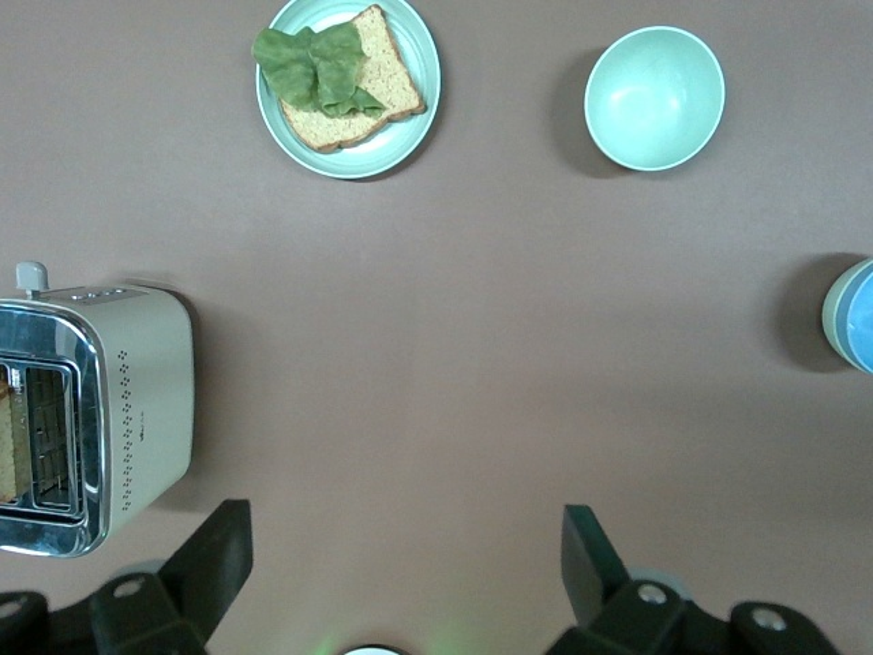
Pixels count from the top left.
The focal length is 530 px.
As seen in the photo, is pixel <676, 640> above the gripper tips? No.
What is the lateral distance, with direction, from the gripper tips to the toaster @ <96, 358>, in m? Estimate: 0.299 metres left.
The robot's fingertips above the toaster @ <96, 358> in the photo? No.
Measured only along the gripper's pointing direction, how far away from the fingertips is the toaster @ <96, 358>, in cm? I'd say 30.8 centimetres.
